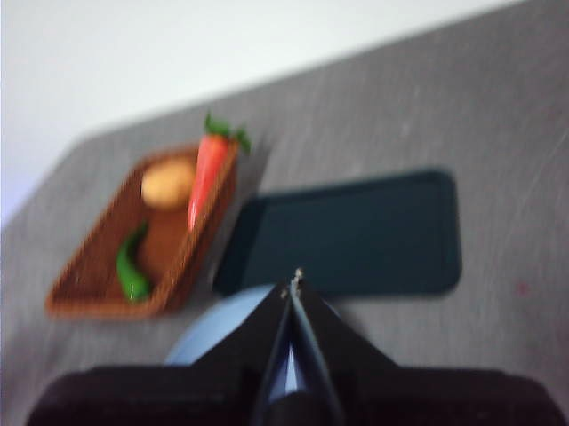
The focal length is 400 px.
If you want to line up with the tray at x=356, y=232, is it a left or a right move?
Going by the photo, right.
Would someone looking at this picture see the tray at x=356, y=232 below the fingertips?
No.
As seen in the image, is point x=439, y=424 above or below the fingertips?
Point x=439, y=424 appears below the fingertips in the image.
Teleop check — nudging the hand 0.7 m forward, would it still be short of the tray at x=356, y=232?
no
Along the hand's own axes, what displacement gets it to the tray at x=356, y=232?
It's 0.069 m right, 0.105 m down and 0.289 m forward.
